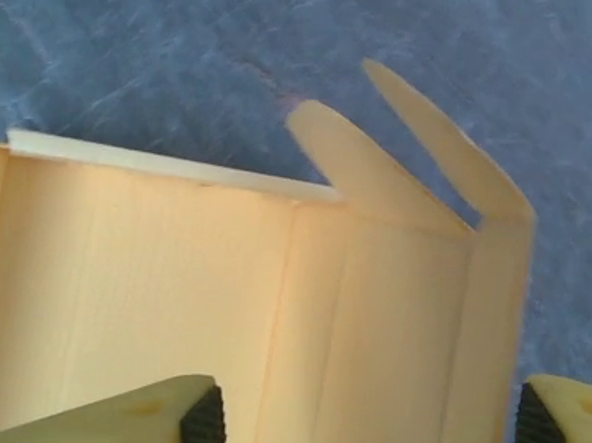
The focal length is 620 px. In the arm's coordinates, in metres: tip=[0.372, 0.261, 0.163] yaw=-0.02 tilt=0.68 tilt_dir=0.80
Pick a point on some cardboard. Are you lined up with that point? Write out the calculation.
Cardboard: pixel (117, 290)
Where the gripper would land if lowered vertically: (175, 280)
Gap right in the picture: about -0.019 m
Gap up in the picture: about -0.001 m
Picture right, in the arm's axes = (cos(yaw), sin(yaw)) = (cos(-0.02), sin(-0.02)) = (1.000, -0.020)
Picture up, in the arm's axes = (-sin(yaw), cos(yaw)) = (0.020, 1.000)
Move = gap right * picture right + gap up * picture up = -0.019 * (1.000, -0.020) + (-0.001) * (0.020, 1.000) = (-0.019, -0.001) m
Target = tip + move = (0.372, 0.261) + (-0.019, -0.001) = (0.353, 0.260) m
Length of the move = sqrt((-0.019)^2 + (-0.001)^2) = 0.019 m
Lined up (within 0.02 m)? 0.019 < 0.02, so yes
